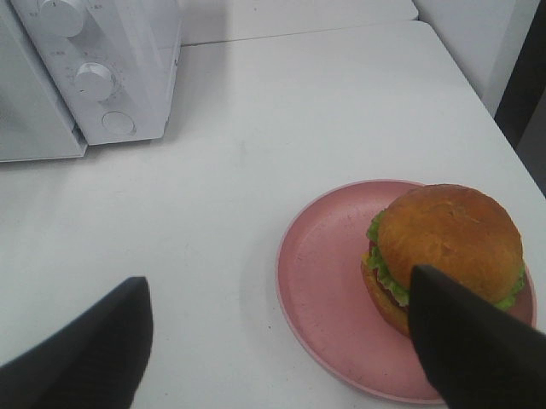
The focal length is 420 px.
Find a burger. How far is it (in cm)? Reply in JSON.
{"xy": [444, 256], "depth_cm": 26.2}
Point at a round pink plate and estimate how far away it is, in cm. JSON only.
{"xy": [324, 282], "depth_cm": 38.3}
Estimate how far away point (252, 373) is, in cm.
34.5
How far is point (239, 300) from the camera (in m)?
0.388
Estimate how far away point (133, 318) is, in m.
0.103
